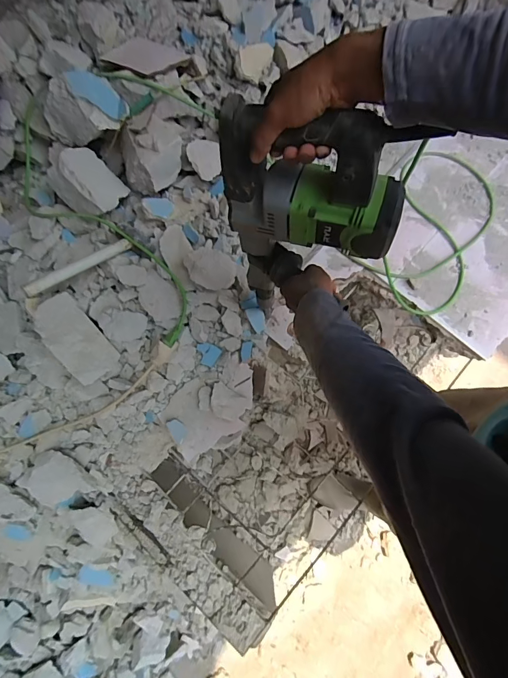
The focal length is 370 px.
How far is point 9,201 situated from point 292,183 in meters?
0.97

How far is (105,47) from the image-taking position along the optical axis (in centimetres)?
95.6

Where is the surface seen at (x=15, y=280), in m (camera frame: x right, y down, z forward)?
(-0.597, -0.146, 0.936)

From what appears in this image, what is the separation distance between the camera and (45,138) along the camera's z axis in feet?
3.25

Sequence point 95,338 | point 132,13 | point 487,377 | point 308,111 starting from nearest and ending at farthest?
point 308,111 → point 95,338 → point 132,13 → point 487,377

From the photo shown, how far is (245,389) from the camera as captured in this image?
871 mm

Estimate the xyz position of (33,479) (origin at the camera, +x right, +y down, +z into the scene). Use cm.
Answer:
(-47.2, 30.0, 80.0)

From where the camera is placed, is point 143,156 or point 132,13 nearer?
point 143,156

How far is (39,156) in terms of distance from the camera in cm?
103.7

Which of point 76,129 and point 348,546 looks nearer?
point 76,129

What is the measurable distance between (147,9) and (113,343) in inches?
35.42

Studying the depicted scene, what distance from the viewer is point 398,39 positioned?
319 mm

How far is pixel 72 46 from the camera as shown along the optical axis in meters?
1.00

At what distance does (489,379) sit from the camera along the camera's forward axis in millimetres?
1482

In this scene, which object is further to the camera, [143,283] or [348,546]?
[348,546]

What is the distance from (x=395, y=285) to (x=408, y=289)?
0.111 feet

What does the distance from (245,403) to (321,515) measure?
71.1 cm

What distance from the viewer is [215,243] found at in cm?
91.8

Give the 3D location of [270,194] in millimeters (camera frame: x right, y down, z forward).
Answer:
(23, -198, 512)

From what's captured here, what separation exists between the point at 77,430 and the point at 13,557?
1.739ft

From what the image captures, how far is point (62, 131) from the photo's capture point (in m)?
0.94

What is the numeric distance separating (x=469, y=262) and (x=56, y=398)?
108.3 centimetres

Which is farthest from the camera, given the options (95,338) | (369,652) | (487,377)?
(487,377)
